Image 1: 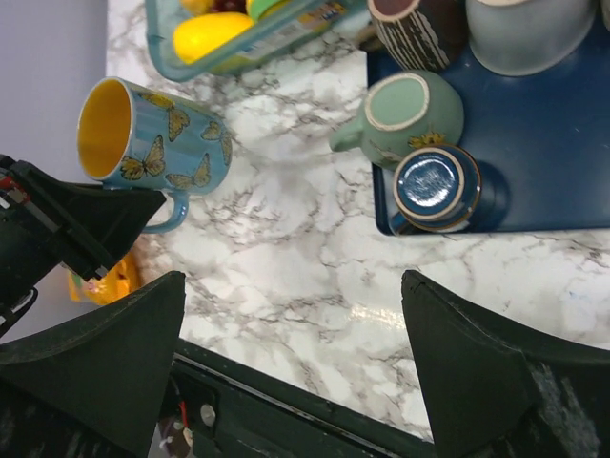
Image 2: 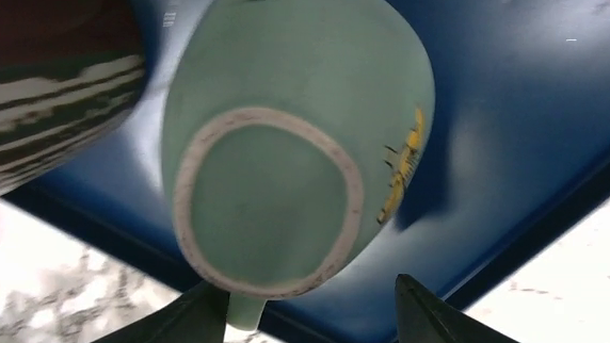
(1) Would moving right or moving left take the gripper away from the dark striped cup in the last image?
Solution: right
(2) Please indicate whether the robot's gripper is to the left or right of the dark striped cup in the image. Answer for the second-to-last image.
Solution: left
